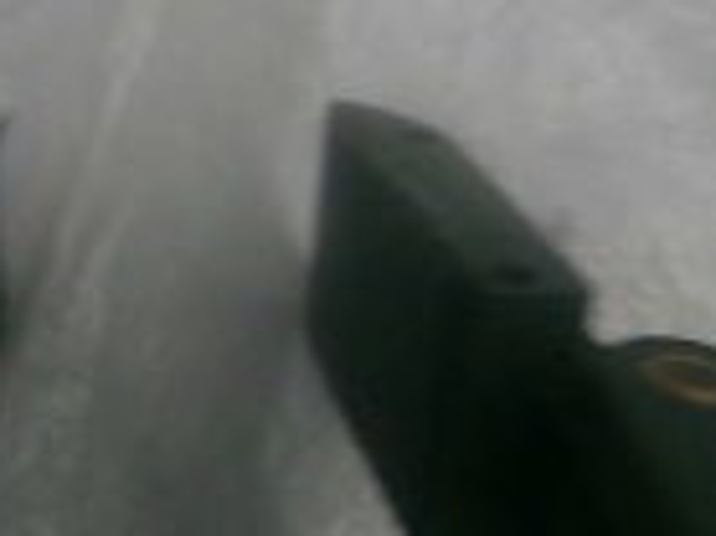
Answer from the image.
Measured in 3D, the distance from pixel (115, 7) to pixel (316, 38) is 2.2 cm.
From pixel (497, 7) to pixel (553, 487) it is 6.8 cm.
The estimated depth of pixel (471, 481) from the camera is 7.9 cm.
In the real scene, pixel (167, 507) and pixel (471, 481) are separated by 3.7 cm, point to point.
